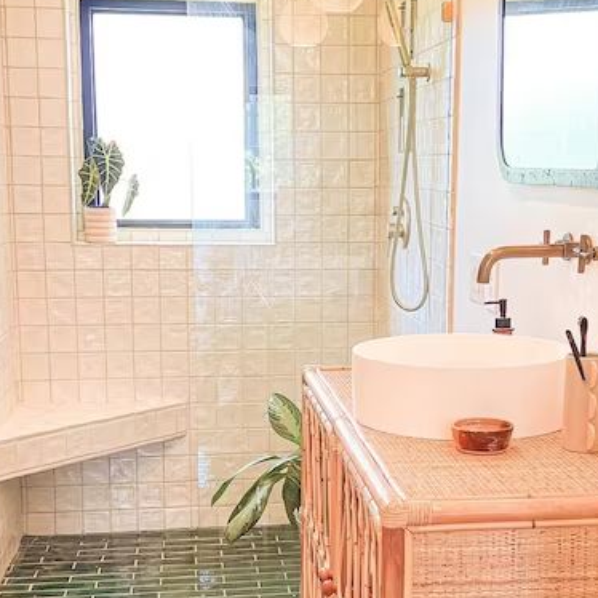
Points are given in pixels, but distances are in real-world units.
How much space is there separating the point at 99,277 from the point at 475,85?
1.89m

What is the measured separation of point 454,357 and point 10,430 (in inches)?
84.2

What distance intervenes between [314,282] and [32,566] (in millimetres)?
1457

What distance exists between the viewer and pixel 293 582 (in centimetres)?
377

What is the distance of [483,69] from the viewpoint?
2.86 m

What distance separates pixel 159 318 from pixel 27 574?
108 centimetres

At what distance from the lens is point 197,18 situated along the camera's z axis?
385 centimetres

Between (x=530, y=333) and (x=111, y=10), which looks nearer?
(x=530, y=333)

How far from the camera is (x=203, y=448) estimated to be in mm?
4015

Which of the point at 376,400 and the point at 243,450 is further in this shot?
the point at 243,450

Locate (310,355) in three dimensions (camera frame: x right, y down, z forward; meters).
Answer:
(0.04, 0.20, 3.92)

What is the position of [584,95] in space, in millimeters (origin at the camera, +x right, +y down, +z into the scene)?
(547, -390, 2108)

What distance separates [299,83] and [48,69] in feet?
3.40

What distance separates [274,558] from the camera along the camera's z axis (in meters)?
4.01

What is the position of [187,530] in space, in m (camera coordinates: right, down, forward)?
(-0.44, 0.92, 4.34)

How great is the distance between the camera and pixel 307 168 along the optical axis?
384cm

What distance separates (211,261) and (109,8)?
117 cm

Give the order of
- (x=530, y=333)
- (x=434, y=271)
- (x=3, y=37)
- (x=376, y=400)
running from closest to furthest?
(x=376, y=400)
(x=530, y=333)
(x=434, y=271)
(x=3, y=37)

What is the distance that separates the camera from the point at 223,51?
12.7 ft

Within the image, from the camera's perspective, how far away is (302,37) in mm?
3760

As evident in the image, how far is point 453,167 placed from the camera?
3145 mm

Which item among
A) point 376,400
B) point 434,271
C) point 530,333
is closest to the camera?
point 376,400

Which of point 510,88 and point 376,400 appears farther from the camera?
point 510,88
